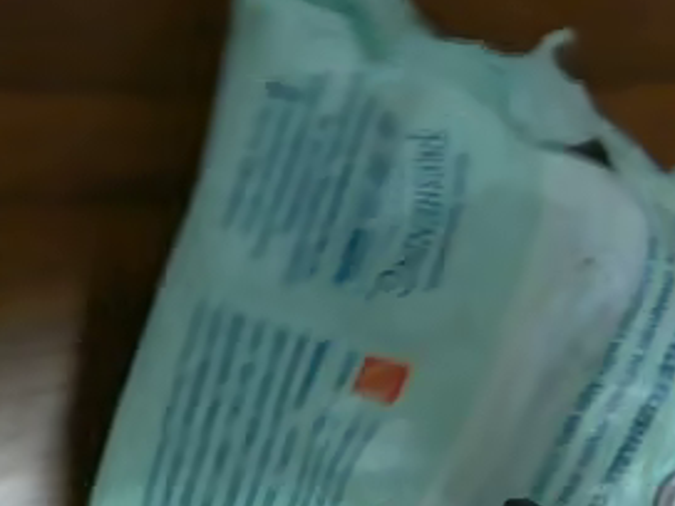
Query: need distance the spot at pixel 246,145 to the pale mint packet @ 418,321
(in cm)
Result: approximately 3.1 centimetres
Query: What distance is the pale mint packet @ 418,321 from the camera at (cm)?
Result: approximately 10.5 centimetres
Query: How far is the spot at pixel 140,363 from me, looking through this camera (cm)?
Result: approximately 10.1 centimetres
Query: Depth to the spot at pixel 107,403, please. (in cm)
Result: approximately 11.3 centimetres
